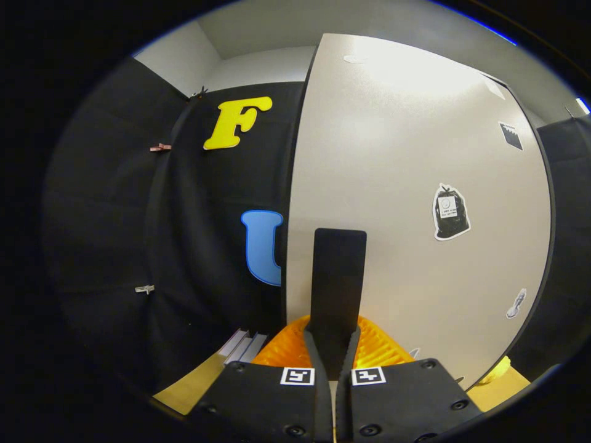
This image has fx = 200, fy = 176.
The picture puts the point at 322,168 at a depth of 6.5in.
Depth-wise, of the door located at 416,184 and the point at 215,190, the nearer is the door located at 416,184.
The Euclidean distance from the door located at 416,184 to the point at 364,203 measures 2.0in.
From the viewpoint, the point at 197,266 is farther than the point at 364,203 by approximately 22.9in.
